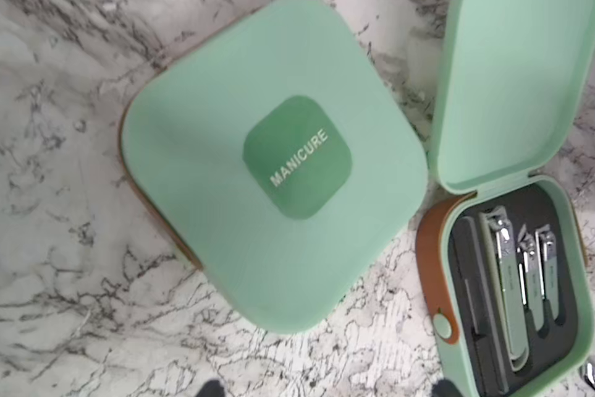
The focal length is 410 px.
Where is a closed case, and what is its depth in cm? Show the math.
Position in the image: (272, 162)
Endpoints: (198, 48), (363, 272)
Apparent span = √((363 - 198)² + (272 - 48)²) = 278 px
Physical span ≈ 10.2 cm
Depth = focal length × physical span / apparent span = 410 × 10.2 / 278 = 15.0 cm
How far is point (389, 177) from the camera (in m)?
0.178
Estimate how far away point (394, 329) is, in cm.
20.5
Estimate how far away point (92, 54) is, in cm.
15.8
